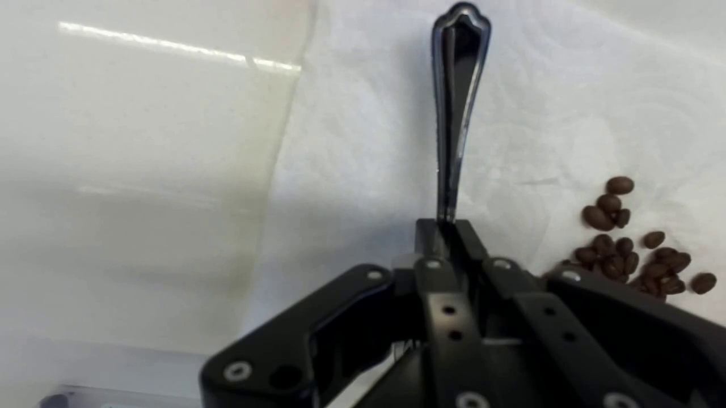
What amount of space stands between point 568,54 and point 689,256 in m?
0.118

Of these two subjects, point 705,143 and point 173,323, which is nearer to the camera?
point 705,143

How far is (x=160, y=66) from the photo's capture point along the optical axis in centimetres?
15.9

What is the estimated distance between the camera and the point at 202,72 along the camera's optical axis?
16.0cm

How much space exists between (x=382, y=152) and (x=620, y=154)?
101 mm

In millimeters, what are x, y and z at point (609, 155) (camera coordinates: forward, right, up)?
(177, 103, 21)

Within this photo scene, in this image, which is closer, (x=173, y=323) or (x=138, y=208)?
(x=138, y=208)

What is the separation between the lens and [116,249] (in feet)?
0.621

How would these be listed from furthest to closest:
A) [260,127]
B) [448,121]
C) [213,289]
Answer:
[213,289] → [260,127] → [448,121]

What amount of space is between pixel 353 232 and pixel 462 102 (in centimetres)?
7.6

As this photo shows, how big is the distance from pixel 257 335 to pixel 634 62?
0.552 ft

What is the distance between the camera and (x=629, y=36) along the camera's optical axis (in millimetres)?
158

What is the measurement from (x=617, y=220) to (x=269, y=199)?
0.154 m

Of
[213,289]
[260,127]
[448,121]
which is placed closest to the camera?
[448,121]

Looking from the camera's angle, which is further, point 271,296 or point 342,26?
point 271,296

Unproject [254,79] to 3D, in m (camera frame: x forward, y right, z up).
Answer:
(0.161, -0.043, 0.049)

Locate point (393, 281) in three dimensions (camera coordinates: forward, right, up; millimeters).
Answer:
(123, 8, -23)

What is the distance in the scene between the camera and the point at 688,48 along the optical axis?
16.0cm

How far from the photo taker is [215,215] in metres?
0.184

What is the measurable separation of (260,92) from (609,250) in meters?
0.169

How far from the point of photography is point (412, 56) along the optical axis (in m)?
0.160

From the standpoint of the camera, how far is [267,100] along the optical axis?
16.5cm

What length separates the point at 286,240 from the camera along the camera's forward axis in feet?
0.622
